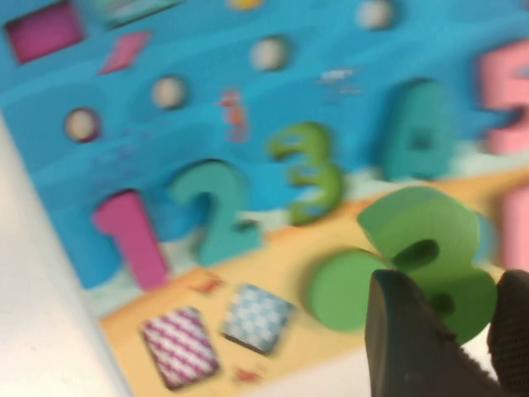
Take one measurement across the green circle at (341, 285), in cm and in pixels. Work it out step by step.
Real span ≈ 3.5 cm
Endpoints: (326, 326), (355, 250)
Apparent span = √((355 − 326)² + (326 − 250)²) = 81 px
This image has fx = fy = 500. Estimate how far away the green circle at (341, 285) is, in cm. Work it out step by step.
Distance = focal length × real span / apparent span = 500 × 3.5 / 81 = 21.6 cm
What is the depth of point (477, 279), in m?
0.12
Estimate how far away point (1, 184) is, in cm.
20.7
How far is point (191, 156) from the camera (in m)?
0.19
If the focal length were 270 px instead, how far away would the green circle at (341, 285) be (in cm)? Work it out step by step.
Distance = focal length × real span / apparent span = 270 × 3.5 / 81 = 11.7 cm
